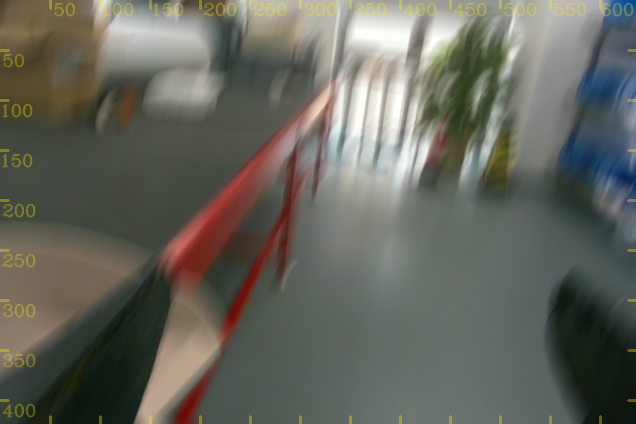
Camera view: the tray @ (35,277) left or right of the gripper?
left
